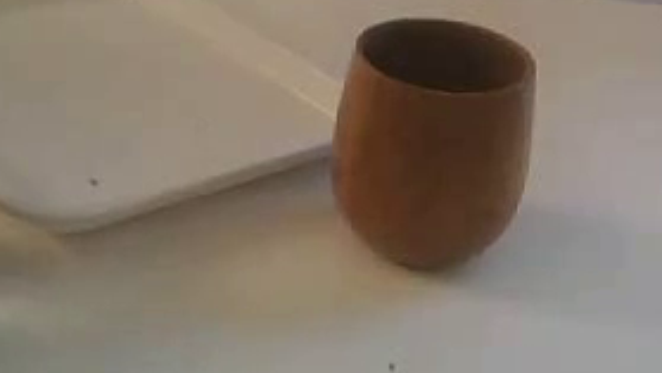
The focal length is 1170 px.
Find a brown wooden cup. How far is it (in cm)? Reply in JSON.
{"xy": [435, 110], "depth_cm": 39.5}
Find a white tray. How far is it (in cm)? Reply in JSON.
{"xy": [93, 91], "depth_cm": 53.7}
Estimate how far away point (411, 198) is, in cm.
41.3
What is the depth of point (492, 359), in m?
0.405
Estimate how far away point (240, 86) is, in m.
0.556
